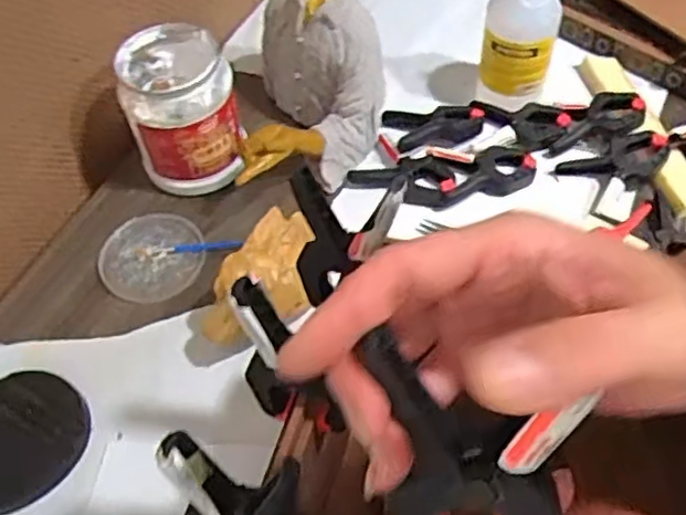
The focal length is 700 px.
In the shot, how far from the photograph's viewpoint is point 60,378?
2.082ft

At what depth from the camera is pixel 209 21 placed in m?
1.105

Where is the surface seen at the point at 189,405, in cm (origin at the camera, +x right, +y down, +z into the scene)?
(-13.6, 13.1, 62.2)

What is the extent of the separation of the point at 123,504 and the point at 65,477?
0.058 m

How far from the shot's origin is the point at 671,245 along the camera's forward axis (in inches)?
26.02

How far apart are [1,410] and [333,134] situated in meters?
0.409

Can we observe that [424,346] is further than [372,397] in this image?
Yes

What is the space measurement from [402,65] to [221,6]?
1.195ft

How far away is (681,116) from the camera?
809mm

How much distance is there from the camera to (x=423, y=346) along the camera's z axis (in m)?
0.236

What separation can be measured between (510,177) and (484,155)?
0.133ft

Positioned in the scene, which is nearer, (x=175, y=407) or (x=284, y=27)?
(x=175, y=407)

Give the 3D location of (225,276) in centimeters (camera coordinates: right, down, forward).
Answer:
(-10.2, 1.7, 61.4)

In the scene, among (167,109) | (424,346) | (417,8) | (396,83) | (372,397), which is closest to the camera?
(372,397)

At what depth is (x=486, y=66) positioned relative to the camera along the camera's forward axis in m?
0.765

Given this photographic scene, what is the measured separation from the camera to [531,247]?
0.207 meters

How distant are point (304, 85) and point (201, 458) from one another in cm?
54.0

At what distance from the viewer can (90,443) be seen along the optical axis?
0.602 m

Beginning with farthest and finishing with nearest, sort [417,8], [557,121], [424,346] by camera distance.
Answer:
1. [417,8]
2. [557,121]
3. [424,346]

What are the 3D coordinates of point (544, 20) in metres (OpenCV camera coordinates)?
(0.201, -0.237, 0.702)

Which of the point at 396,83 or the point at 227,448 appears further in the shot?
the point at 396,83

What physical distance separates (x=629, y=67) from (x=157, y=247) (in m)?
0.574

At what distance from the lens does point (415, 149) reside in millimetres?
749
